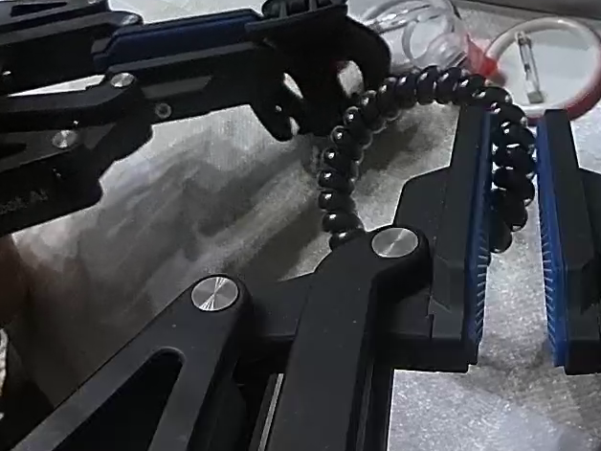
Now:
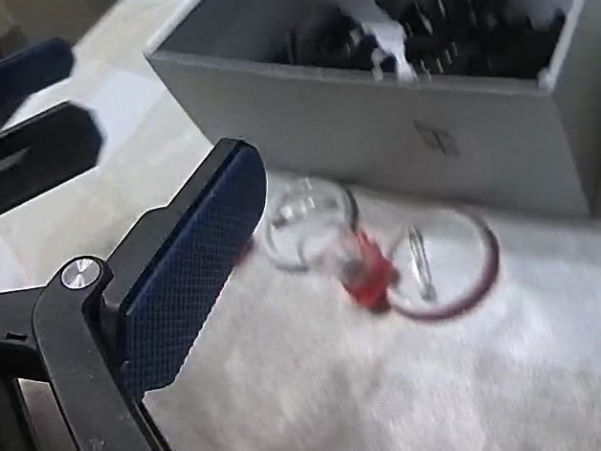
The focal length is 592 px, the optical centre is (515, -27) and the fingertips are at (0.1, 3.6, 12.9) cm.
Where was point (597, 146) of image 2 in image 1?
out of view
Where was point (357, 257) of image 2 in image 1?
[464, 55]
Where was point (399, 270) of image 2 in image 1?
[505, 73]
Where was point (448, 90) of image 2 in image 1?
out of view
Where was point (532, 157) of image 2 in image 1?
out of view
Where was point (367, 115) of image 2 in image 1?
out of view
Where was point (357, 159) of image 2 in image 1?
out of view
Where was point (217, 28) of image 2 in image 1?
out of view
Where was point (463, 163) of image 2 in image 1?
out of view
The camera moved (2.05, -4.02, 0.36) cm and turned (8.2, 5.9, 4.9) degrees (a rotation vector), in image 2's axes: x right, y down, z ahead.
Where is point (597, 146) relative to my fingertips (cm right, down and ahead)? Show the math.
Same point in image 1: out of view, so can't triangulate
Estimated depth ≈ 18.9 cm
Right of the camera ≈ 2.7 cm
Down from the camera ≈ 5.7 cm
Offset = (right, down, depth) - fingertips = (2.7, 5.7, 18.9) - (0.1, 3.6, 12.9) = (2.6, 2.1, 6.0) cm
Between the fingers? no
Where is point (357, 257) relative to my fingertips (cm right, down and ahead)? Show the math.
Same point in image 1: (464, 55)
Lens distortion: too large to triangulate
Estimated depth ≈ 17.6 cm
Right of the camera ≈ -5.2 cm
Down from the camera ≈ 9.5 cm
Offset = (right, down, depth) - fingertips = (-5.2, 9.5, 17.6) - (0.1, 3.6, 12.9) = (-5.3, 5.9, 4.7) cm
Between the fingers? no
